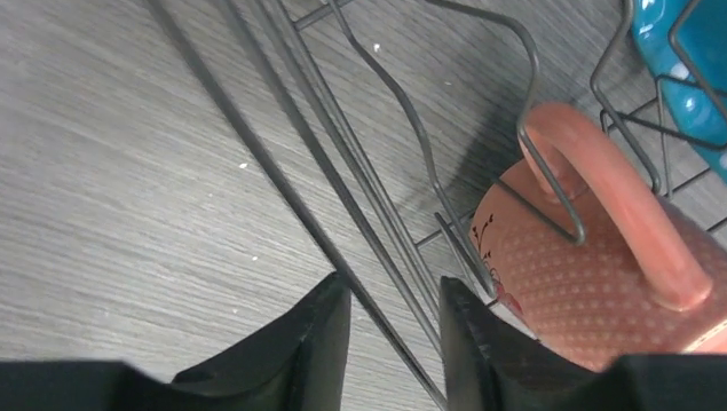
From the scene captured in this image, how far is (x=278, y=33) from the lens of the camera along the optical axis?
7.55 inches

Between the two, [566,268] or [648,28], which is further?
[648,28]

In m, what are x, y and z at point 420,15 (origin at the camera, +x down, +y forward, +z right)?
(-0.077, 0.203, 0.024)

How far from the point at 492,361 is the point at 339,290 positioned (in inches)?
2.54

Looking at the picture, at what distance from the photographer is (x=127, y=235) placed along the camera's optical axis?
8.27 inches

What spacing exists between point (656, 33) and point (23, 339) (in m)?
0.310

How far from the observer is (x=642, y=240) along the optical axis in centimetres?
14.2

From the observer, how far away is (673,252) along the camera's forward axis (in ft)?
0.455

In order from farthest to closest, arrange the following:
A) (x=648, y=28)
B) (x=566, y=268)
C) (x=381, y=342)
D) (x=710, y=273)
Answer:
(x=381, y=342)
(x=648, y=28)
(x=566, y=268)
(x=710, y=273)

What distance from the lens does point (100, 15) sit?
175mm

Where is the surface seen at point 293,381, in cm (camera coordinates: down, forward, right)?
(2.9, 8.0, -1.1)

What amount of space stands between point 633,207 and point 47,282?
223 mm

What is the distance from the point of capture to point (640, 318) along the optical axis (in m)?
0.145

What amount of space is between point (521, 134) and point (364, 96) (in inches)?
2.71

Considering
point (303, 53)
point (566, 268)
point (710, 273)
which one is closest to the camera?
point (710, 273)

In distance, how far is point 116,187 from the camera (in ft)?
0.658

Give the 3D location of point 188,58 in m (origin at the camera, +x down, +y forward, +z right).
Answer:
(-0.053, 0.187, -0.063)

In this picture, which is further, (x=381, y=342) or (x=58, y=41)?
(x=381, y=342)

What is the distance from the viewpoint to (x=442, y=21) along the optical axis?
20.6 centimetres

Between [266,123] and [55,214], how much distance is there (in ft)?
0.288

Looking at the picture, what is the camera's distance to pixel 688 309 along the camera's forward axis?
0.139 meters

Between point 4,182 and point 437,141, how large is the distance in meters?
0.172

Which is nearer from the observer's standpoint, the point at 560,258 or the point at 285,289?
the point at 560,258
